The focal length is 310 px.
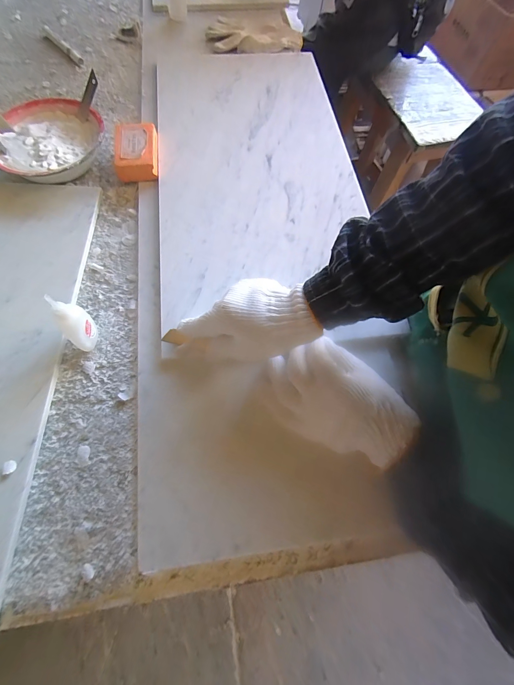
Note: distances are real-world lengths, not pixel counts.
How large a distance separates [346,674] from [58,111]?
1462 millimetres

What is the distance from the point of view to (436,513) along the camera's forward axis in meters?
0.28

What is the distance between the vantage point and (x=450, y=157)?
0.22 meters

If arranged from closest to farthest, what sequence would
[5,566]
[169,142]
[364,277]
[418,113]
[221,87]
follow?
[364,277]
[5,566]
[169,142]
[221,87]
[418,113]

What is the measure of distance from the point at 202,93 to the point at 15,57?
1.273 ft

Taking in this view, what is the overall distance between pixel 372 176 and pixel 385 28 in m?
0.73

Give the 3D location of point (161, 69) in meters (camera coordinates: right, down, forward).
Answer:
(-0.178, -0.513, 0.547)

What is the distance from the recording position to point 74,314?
1.048 feet

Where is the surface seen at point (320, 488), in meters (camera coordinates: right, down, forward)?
(0.067, 0.153, 0.338)

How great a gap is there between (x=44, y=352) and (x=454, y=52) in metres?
1.69

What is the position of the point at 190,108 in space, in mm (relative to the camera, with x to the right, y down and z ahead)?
(-113, -397, 499)

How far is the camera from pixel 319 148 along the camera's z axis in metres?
0.49

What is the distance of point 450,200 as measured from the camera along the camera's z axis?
21.7cm

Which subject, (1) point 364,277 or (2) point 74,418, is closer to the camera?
(1) point 364,277

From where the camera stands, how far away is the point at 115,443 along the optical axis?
13.31 inches

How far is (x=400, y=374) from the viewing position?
0.38m

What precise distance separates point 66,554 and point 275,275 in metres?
0.37

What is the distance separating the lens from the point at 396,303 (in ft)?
0.85

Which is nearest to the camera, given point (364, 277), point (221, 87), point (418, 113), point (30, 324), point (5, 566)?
point (364, 277)

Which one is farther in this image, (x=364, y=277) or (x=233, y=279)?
(x=233, y=279)

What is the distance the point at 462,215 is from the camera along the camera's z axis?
0.713ft

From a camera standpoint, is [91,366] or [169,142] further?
[169,142]

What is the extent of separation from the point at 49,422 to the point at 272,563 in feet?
0.91
